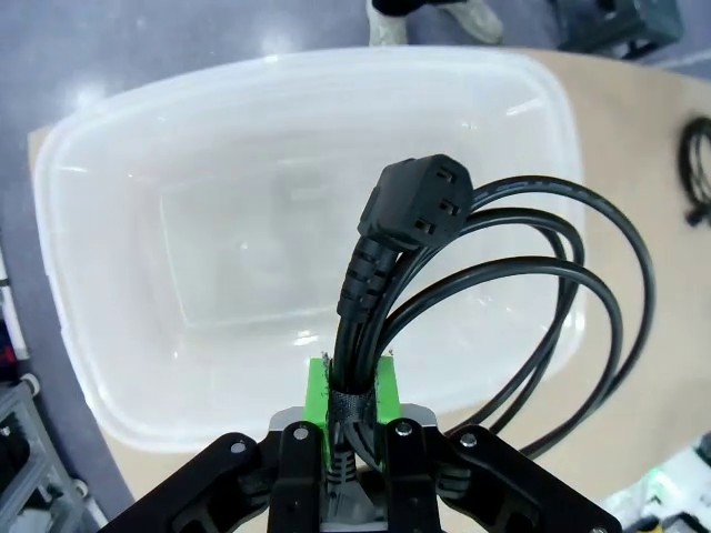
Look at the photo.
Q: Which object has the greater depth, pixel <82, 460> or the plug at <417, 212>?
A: Looks like pixel <82, 460>.
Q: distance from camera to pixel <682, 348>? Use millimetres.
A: About 427mm.
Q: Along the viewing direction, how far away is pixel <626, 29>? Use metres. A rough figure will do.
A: Maybe 0.88m.
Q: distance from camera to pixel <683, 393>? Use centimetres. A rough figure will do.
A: Maybe 45cm.
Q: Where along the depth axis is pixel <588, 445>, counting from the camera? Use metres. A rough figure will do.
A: 0.43m or so.
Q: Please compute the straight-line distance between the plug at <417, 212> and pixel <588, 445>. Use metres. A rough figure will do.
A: Approximately 0.49m.
